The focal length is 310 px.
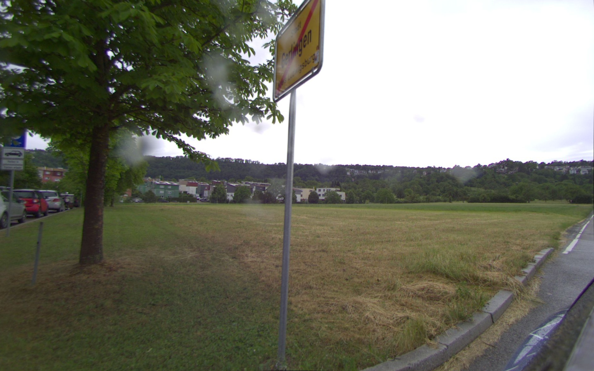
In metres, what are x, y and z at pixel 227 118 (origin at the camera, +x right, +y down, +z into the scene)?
(-0.83, -0.78, 3.90)

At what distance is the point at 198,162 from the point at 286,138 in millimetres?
3507

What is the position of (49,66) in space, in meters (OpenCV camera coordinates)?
(-2.28, -1.04, 2.87)

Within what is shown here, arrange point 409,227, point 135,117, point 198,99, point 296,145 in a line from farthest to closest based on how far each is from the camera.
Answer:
point 409,227 → point 135,117 → point 198,99 → point 296,145

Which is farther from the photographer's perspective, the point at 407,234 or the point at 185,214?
the point at 185,214

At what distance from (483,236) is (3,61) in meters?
12.0

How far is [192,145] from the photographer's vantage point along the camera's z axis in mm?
5502

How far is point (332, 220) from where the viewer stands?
1772 centimetres

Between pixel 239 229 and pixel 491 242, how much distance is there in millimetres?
7844

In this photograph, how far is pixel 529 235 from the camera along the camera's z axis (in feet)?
35.2

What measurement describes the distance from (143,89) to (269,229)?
28.3 ft

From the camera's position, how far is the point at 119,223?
13.5m

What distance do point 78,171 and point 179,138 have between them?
9.27 m

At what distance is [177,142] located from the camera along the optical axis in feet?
17.7

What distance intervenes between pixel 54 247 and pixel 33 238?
2.34 metres

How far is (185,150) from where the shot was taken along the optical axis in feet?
18.0

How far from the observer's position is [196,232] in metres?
10.1

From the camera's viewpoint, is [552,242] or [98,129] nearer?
[98,129]

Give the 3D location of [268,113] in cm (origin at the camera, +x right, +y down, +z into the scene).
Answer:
(-32, -86, 397)

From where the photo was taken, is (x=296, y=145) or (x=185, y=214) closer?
(x=296, y=145)

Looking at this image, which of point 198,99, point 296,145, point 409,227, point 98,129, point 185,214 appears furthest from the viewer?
point 185,214

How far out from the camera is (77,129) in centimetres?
628

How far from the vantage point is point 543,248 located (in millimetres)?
7494
